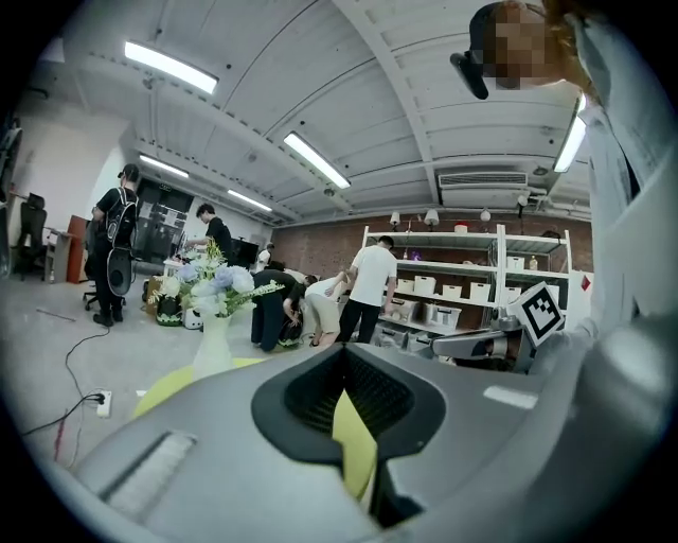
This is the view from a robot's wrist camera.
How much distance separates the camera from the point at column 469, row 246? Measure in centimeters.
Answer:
205.5 centimeters
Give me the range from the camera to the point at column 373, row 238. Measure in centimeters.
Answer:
272.0 centimeters
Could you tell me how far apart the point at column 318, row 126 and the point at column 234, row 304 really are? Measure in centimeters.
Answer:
241.8 centimeters
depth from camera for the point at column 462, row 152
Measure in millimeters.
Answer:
1538 millimeters
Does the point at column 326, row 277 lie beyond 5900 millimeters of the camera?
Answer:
no
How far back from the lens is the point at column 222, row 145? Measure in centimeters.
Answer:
202.0 centimeters
